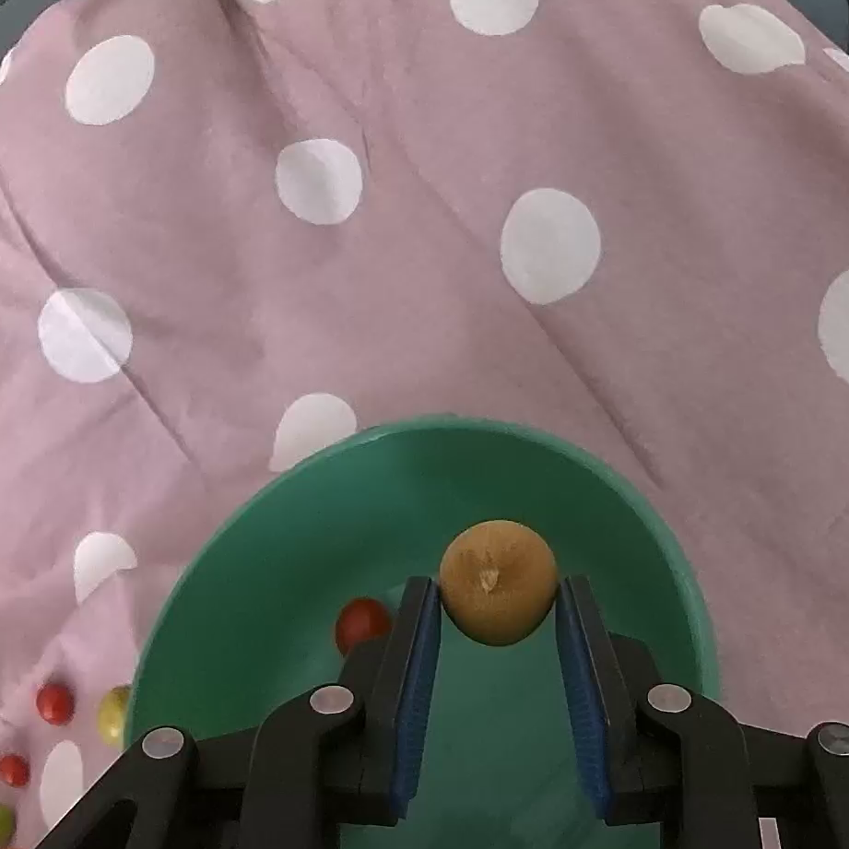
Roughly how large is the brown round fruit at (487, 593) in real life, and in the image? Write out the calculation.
Real span: about 2.6 cm
Edges: (459, 630), (535, 532)
Span in pixels = sqrt((535 - 459)^2 + (630 - 532)^2) = 124 px
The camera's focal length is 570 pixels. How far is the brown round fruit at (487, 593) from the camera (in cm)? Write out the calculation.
Depth = focal length * real span / span in pixels = 570 * 2.6 / 124 = 12.0 cm
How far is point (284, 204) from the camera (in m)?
0.353
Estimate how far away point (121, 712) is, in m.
0.234
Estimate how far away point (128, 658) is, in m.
0.284
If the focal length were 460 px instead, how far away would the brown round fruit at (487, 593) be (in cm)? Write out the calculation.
Depth = focal length * real span / span in pixels = 460 * 2.6 / 124 = 9.6 cm
